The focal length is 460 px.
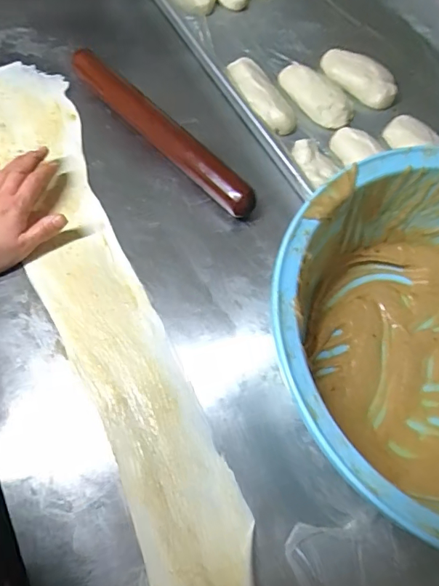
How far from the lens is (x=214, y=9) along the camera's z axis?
2.301 feet

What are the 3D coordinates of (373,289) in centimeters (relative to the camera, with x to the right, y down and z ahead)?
(17.9, -0.5, 52.7)

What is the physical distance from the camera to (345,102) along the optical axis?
2.034 feet

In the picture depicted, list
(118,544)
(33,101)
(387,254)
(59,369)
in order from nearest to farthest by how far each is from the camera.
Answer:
(118,544) → (59,369) → (387,254) → (33,101)

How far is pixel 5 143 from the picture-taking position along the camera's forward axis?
0.585m

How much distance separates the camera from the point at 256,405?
474 millimetres

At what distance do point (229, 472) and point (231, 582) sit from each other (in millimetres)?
90

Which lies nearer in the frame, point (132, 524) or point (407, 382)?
point (132, 524)

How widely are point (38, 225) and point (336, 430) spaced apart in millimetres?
369

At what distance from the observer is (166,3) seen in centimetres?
67.8

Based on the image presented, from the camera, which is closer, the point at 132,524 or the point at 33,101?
the point at 132,524

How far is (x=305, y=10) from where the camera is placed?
0.737 metres

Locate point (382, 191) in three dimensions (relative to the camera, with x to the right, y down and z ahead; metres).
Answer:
(0.165, -0.103, 0.462)

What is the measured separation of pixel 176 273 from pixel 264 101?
26.0cm

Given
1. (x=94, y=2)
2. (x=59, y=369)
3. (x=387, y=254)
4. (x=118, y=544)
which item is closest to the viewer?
(x=118, y=544)

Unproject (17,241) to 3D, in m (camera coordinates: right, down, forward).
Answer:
(-0.218, -0.055, 0.492)

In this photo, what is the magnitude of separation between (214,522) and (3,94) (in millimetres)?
591

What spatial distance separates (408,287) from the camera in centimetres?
53.2

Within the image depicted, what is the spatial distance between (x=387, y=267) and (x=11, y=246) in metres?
0.427

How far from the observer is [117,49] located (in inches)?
29.11

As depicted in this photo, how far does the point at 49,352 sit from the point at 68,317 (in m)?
0.042

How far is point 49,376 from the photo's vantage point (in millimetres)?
468

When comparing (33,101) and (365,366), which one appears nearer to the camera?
(365,366)
